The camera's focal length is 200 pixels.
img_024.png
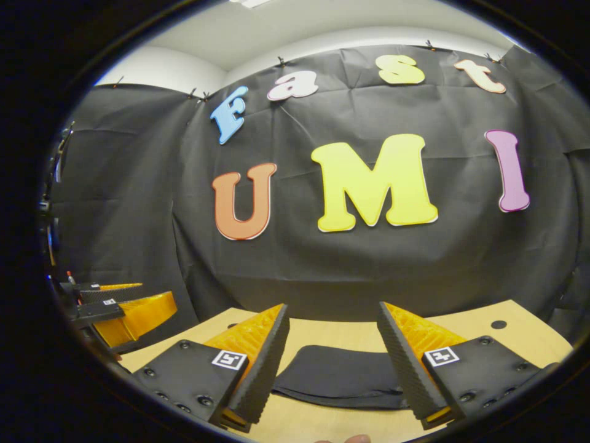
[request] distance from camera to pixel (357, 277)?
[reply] Around 57.9 cm.
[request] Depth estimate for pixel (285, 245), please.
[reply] Around 64.9 cm.
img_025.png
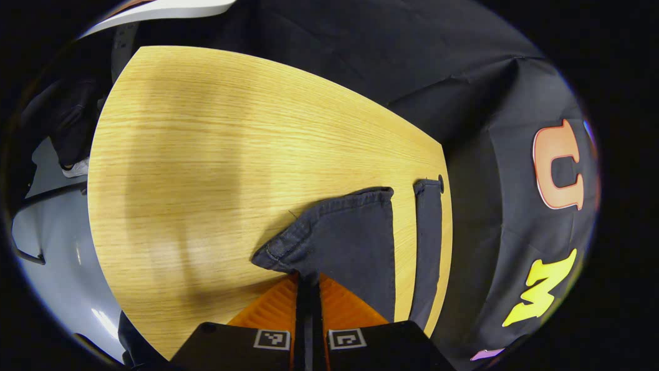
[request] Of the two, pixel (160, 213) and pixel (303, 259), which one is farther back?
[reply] Pixel (303, 259).
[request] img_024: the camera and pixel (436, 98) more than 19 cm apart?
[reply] Yep.
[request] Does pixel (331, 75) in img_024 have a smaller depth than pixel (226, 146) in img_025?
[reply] Nope.
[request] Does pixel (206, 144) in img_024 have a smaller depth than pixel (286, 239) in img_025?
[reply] Nope.
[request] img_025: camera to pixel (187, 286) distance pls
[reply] Around 8.5 cm.
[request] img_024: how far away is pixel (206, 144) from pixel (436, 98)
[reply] Around 91.7 cm.
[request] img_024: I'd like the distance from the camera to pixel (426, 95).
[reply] Around 43.4 cm.
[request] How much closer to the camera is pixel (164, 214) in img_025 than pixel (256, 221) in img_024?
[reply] 58.6 cm.
